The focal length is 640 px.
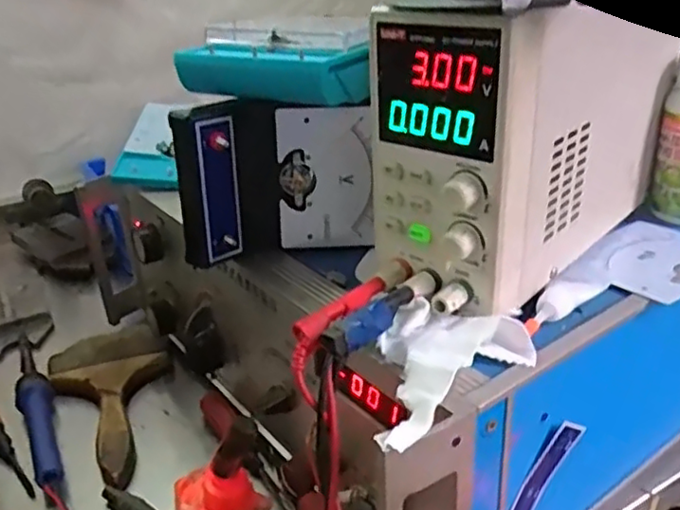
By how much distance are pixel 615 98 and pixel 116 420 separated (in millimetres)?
409

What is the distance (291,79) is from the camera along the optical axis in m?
0.361

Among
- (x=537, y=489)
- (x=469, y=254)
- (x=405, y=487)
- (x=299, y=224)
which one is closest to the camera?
(x=405, y=487)

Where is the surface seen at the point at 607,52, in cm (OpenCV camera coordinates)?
(13.9, -10.5, 33.4)

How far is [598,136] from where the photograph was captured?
0.353 meters

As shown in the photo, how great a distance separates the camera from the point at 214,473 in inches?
15.01

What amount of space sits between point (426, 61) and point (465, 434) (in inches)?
6.61

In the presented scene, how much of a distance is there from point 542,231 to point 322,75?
0.143 meters

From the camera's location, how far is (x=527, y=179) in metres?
0.300

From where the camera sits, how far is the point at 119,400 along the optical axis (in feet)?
1.722

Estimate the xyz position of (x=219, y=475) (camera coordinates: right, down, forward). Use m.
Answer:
(-0.071, 0.131, 0.381)

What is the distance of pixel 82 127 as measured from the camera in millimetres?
860

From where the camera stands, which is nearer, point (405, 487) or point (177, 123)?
point (405, 487)

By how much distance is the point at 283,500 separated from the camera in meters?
0.429

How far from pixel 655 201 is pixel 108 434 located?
423 mm

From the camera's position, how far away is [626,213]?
0.437 metres

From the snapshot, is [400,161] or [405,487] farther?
[400,161]

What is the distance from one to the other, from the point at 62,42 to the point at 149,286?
40.7cm

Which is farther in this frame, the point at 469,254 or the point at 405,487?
the point at 469,254

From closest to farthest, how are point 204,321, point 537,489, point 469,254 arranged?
point 469,254 < point 537,489 < point 204,321

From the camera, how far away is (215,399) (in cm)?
51.5

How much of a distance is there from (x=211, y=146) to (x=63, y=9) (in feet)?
1.907

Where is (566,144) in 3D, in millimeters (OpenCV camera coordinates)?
(115, -56, 327)
